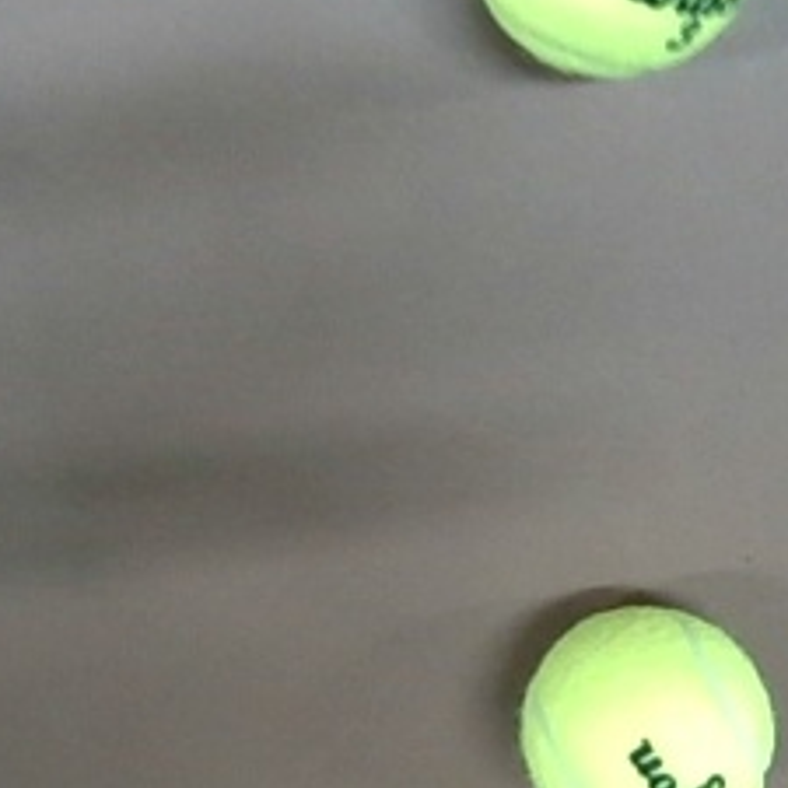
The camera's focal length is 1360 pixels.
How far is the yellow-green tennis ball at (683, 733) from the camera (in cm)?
36.2
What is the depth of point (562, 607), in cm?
39.7
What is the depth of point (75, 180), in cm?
36.6
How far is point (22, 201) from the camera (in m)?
0.37
